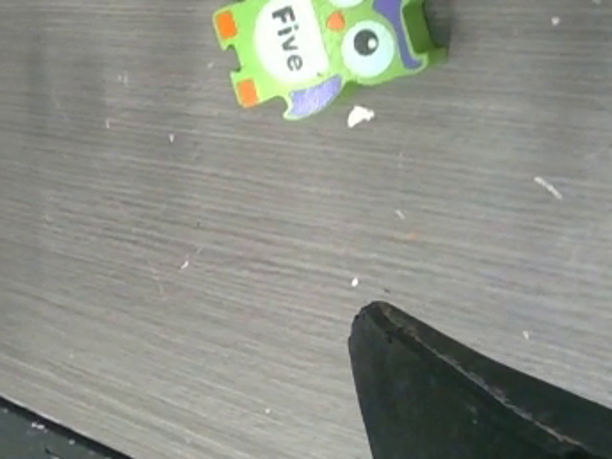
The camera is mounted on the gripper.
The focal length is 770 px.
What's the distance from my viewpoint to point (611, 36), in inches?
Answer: 9.5 in
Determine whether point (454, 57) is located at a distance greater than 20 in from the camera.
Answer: no
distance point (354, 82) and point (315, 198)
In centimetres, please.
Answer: 4.7 cm
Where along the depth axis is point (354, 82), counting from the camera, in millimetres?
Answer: 278 mm
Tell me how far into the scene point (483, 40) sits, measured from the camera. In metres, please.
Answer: 0.257 m
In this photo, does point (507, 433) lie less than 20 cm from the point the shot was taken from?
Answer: yes
